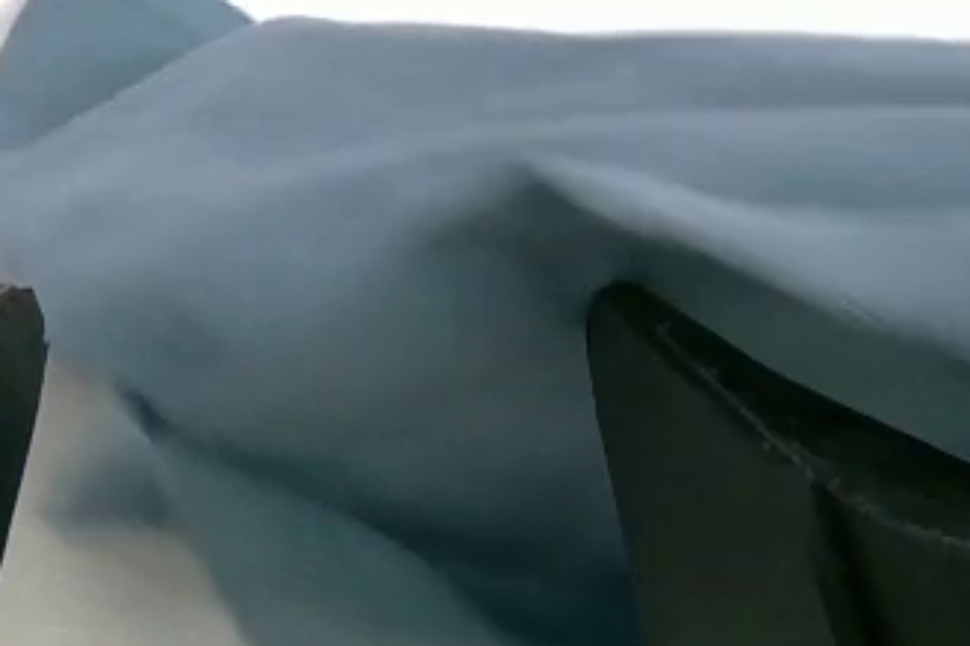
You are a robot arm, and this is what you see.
In order to align with the cloth seen at (588,231), should the arm translate left or right?
right
How far does the hand have to reach forward to get level with the cloth seen at (588,231) (centimetres)?
1.0 cm
